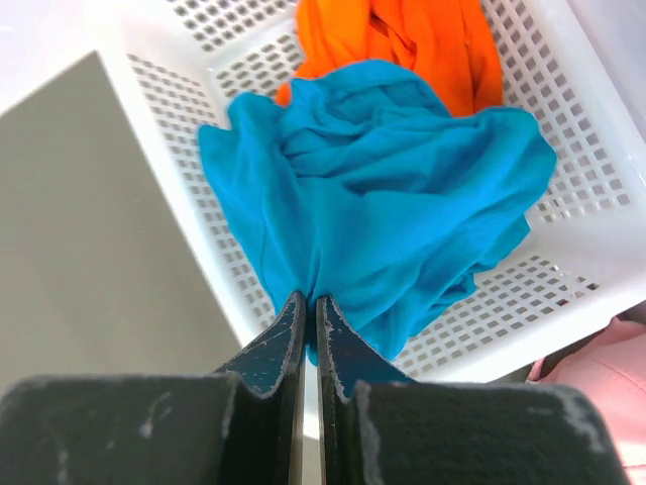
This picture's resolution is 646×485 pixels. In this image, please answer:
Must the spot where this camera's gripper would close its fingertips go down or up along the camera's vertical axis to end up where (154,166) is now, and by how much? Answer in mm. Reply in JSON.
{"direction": "up", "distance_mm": 72}

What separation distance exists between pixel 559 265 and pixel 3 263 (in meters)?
0.497

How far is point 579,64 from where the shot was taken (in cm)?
23.1

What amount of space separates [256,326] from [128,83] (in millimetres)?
184

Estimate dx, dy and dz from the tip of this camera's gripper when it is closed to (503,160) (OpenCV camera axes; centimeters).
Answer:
(10.1, -6.6, 6.3)

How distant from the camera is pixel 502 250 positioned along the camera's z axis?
0.274 m

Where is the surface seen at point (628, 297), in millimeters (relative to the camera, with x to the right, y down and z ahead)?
(178, 30, 228)

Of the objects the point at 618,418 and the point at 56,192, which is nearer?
the point at 618,418

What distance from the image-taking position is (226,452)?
30mm

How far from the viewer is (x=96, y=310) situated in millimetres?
376

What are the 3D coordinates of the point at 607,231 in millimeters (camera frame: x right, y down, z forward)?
(188, -9, 259)

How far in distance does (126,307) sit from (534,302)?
1.135 feet

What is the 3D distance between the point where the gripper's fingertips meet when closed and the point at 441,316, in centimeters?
18.2

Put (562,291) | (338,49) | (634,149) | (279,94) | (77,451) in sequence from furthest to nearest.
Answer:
(279,94) → (338,49) → (562,291) → (634,149) → (77,451)

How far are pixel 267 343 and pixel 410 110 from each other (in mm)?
219

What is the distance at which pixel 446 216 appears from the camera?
0.643 feet

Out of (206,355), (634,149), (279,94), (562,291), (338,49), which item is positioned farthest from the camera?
(206,355)

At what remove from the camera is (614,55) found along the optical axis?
0.222 metres

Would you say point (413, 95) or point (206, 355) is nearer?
point (413, 95)

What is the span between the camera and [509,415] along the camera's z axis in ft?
0.104

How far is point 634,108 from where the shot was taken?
0.226 meters

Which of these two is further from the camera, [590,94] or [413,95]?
[413,95]

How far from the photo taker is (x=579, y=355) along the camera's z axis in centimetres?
30.9

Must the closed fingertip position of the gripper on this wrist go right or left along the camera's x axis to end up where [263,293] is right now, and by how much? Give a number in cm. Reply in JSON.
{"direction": "left", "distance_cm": 3.8}

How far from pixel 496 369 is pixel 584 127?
0.160m

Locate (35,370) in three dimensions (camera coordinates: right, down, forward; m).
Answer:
(-0.281, 0.122, 0.383)

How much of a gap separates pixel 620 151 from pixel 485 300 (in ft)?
0.416
